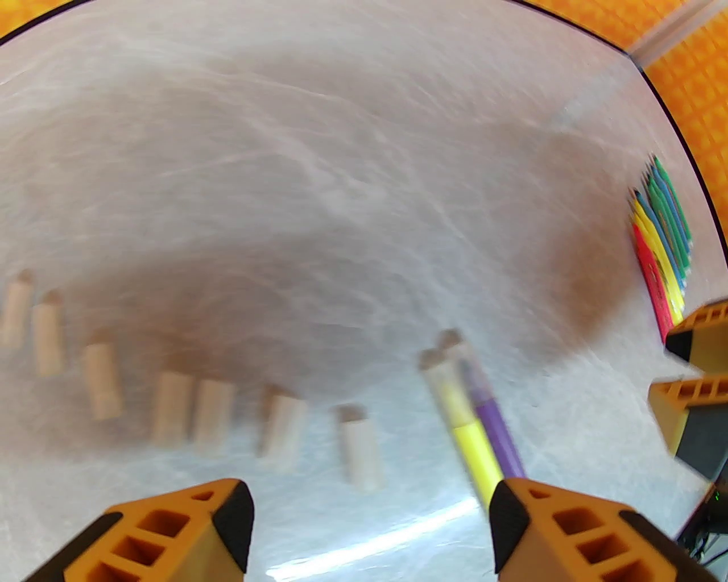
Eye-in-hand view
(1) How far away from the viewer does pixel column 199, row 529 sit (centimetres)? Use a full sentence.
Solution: The photo places pixel column 199, row 529 at a depth of 6.1 centimeters.
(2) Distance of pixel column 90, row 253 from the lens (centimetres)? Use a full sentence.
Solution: The camera depth at pixel column 90, row 253 is 16.4 centimeters.
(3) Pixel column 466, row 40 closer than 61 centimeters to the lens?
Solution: yes
